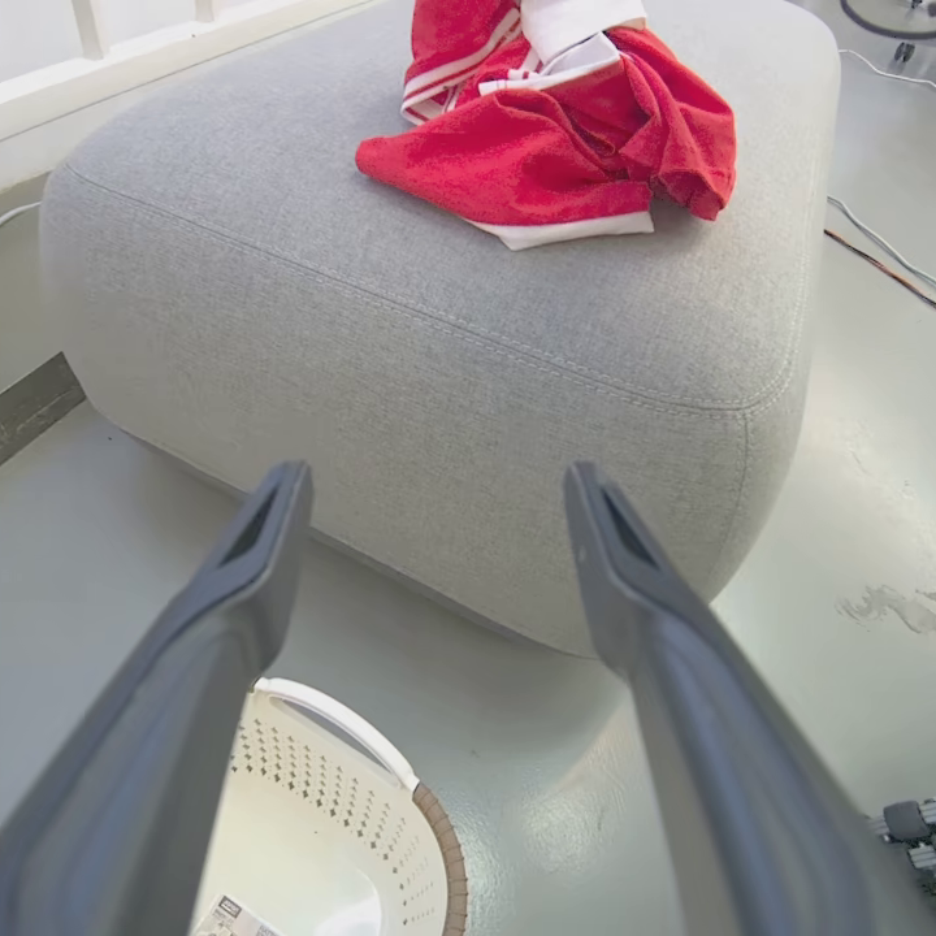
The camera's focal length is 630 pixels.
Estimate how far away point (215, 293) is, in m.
0.393
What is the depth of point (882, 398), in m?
0.873
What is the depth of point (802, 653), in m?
0.598
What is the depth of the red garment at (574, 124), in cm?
35.2
